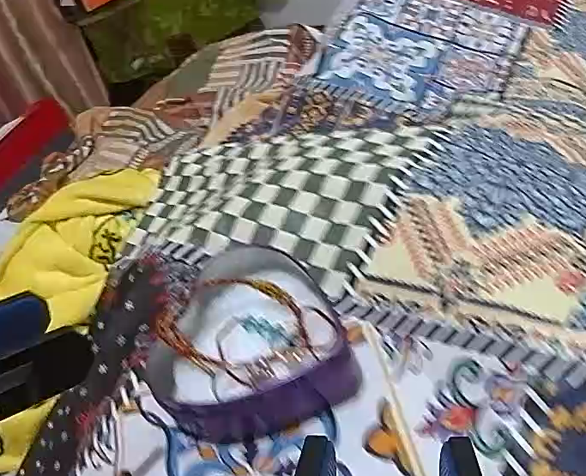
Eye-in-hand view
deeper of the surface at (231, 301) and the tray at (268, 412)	The surface at (231, 301).
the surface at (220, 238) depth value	0.34 m.
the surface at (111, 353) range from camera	0.33 m.
